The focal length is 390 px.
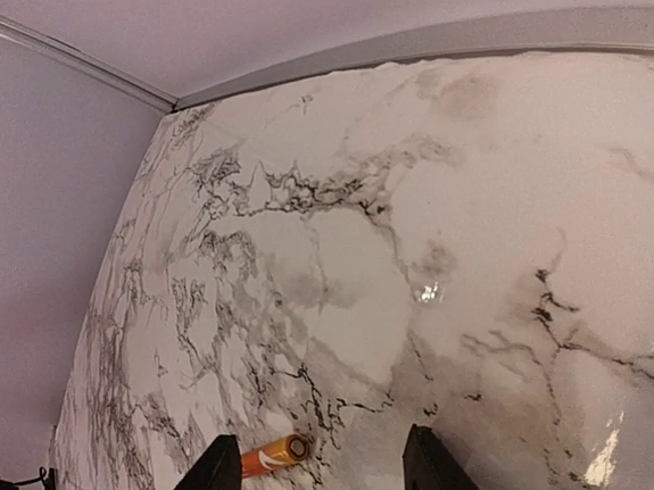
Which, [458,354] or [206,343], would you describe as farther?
[206,343]

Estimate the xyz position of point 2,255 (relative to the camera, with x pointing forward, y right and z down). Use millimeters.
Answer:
(533, -577, 15)

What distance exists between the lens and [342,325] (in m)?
0.14

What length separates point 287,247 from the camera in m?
0.18

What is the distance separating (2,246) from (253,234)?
62.6 centimetres

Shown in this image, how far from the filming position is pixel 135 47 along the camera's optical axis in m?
0.41

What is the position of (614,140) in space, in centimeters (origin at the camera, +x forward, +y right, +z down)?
(8.2, 7.6, -2.8)

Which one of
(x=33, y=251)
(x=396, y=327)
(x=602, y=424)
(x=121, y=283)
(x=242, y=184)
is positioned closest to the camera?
(x=602, y=424)

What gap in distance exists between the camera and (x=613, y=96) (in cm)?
8.4

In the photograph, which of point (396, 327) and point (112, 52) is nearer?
point (396, 327)

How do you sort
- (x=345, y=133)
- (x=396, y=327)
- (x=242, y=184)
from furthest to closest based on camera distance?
(x=242, y=184) → (x=345, y=133) → (x=396, y=327)

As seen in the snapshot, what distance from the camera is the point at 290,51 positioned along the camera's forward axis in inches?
10.96

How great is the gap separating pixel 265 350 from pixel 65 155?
24.90 inches

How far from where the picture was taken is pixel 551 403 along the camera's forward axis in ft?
0.25

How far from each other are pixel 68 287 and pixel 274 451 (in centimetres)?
67.1

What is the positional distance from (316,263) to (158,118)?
0.63 metres

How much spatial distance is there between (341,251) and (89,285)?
2.182 feet

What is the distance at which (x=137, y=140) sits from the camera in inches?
25.31

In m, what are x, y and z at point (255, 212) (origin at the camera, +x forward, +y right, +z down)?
(0.214, -0.039, -0.018)

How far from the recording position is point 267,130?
0.24m

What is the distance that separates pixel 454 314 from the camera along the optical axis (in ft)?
0.34

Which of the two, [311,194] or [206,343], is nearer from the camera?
[311,194]

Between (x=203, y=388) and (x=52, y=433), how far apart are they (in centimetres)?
74.2
